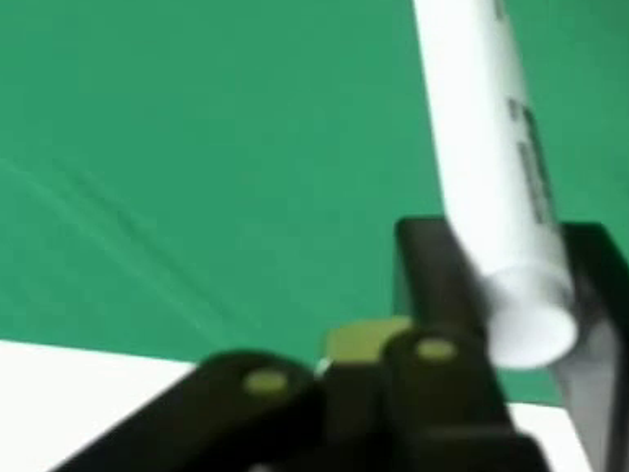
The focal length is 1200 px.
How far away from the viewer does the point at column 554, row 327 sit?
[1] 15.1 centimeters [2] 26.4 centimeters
[1] 15.1 centimeters
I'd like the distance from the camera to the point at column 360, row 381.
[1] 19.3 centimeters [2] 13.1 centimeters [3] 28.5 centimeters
[2] 13.1 centimeters
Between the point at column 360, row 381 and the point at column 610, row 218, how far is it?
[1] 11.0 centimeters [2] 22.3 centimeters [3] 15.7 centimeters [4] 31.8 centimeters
[4] 31.8 centimeters
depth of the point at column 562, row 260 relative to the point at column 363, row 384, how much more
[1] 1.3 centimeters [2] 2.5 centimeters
[2] 2.5 centimeters
